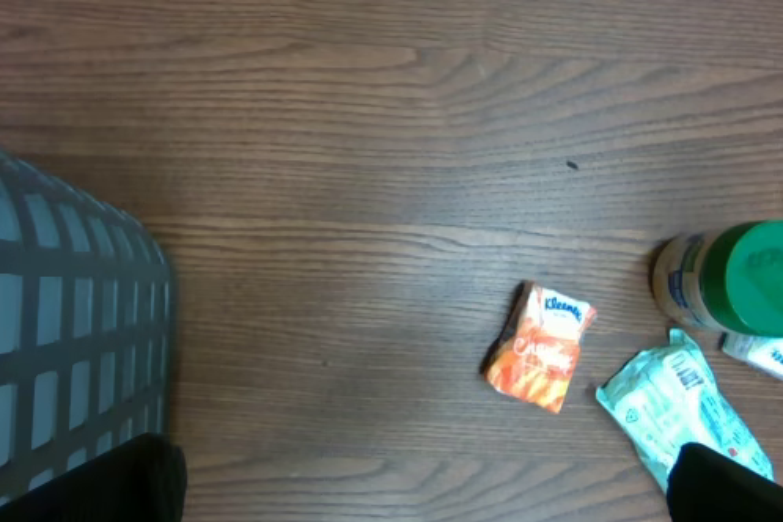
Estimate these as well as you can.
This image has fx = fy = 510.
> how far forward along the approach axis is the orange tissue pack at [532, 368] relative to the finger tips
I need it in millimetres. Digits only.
201
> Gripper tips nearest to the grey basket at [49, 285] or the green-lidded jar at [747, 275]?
grey basket
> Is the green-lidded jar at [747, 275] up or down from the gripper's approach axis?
down
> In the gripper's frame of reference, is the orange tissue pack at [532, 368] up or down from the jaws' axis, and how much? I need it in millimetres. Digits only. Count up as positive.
-121
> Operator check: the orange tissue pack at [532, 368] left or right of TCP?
right
